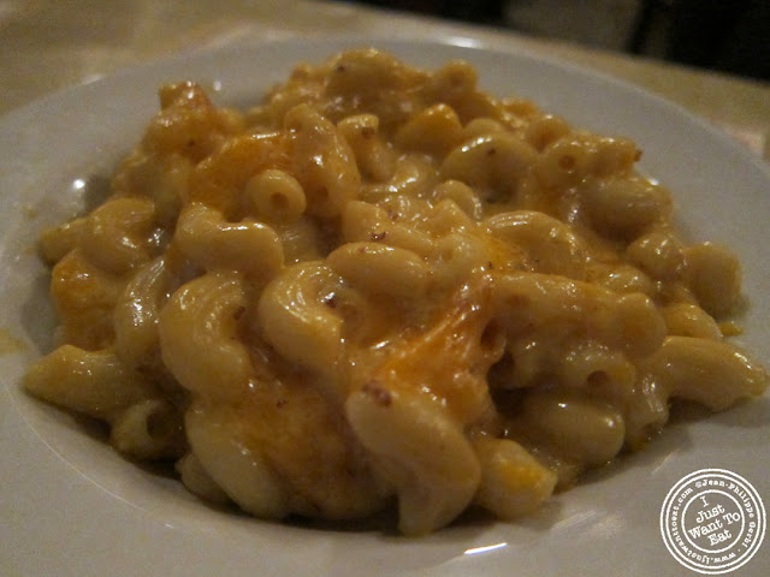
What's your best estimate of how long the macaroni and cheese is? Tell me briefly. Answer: Around 15 cm, longest side.
